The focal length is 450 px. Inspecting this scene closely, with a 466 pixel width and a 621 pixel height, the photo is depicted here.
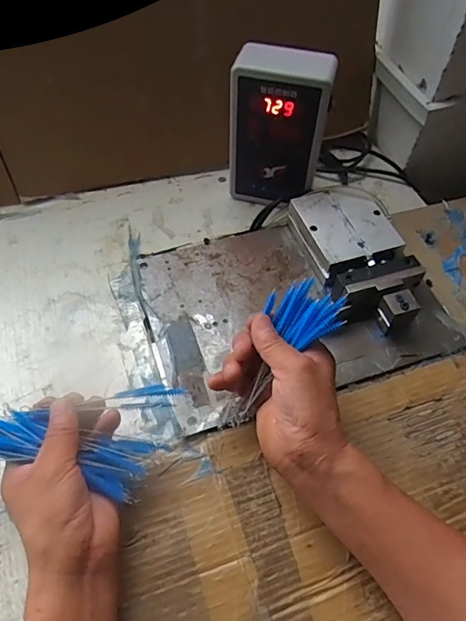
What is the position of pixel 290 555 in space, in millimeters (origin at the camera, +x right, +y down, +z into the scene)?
(47, 200, 366)

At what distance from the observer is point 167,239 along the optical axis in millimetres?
575

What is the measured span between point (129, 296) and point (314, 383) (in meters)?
0.264

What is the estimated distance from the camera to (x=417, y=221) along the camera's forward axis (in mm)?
602

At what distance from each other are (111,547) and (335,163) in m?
0.566

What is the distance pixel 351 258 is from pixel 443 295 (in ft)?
0.405

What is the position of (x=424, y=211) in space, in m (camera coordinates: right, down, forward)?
(0.262, -0.135, 0.614)

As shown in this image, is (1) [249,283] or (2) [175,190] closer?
(1) [249,283]

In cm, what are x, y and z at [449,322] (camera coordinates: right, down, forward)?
(24.1, 1.4, 49.9)

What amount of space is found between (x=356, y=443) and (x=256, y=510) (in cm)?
11.4

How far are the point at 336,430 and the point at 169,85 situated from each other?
47.2 centimetres

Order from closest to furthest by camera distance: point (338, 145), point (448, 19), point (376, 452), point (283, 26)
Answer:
1. point (376, 452)
2. point (448, 19)
3. point (283, 26)
4. point (338, 145)

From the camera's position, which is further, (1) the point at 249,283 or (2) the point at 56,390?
(1) the point at 249,283

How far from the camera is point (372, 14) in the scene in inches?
23.53

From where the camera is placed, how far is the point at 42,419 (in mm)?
375

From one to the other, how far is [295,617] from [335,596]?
36mm

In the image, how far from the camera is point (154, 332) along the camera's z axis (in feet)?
1.576

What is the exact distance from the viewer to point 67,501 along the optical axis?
1.039 feet

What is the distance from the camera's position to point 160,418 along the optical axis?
0.433m

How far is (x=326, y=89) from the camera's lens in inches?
18.41

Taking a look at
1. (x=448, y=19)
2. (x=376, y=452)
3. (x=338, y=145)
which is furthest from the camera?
(x=338, y=145)

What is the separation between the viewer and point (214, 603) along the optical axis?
34.8 centimetres

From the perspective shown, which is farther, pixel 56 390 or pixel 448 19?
pixel 448 19
